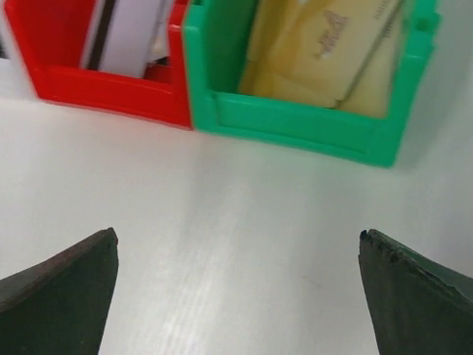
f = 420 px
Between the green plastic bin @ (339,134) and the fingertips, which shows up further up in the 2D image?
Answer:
the green plastic bin @ (339,134)
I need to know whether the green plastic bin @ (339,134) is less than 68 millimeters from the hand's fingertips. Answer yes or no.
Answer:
no
